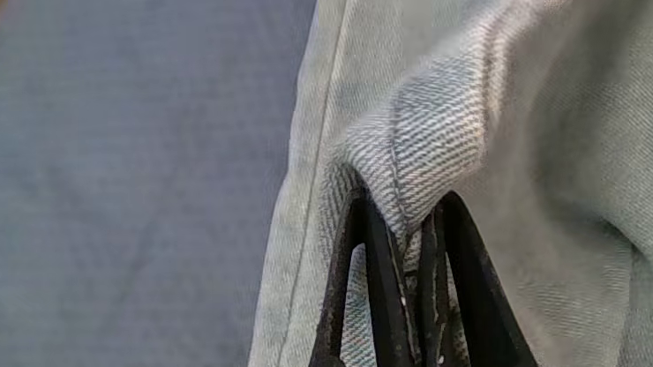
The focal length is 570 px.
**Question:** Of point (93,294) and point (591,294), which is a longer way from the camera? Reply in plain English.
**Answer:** It's point (93,294).

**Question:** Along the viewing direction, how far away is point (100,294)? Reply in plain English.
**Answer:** It's about 25.4 centimeters away.

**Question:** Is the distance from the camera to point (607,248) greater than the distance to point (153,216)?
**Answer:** No

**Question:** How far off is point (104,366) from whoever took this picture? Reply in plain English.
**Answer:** It's 24.7 centimeters away.

